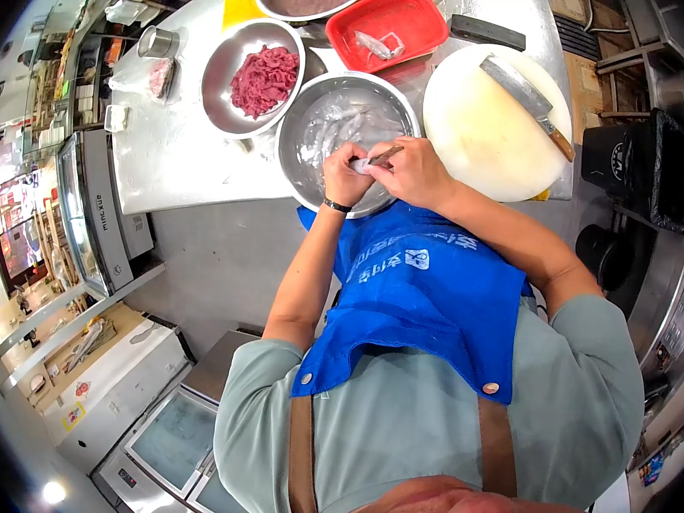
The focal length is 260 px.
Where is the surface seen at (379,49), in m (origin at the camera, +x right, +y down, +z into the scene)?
(0.081, -0.467, 0.453)

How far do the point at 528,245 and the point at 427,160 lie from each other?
0.180 meters

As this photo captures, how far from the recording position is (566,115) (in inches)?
14.10

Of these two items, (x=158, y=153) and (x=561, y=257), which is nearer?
(x=561, y=257)

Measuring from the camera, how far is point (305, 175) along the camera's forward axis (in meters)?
0.624

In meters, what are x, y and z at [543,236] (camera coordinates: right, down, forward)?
(0.274, -0.022, 0.280)

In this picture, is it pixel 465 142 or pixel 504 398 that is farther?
pixel 465 142

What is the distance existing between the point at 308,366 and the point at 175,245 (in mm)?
2236

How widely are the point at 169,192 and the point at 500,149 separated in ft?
3.601

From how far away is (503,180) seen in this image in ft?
1.572

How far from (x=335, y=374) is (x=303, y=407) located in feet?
0.156

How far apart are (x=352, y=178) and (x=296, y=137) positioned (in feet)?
0.873

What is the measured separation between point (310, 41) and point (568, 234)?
58.67 inches

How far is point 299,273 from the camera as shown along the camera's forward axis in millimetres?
464

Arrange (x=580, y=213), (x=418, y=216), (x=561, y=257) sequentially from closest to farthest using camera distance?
1. (x=561, y=257)
2. (x=418, y=216)
3. (x=580, y=213)

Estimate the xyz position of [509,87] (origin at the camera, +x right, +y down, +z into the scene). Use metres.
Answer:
(0.358, -0.357, 0.387)

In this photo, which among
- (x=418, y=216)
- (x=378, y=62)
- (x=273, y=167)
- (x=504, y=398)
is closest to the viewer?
(x=504, y=398)

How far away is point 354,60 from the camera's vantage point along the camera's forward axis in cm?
49.1

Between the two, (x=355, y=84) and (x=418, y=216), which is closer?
(x=418, y=216)

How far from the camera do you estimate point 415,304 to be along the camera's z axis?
273mm

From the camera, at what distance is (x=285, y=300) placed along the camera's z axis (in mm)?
461

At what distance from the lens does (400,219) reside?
1.497ft

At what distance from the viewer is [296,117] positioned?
0.569 metres
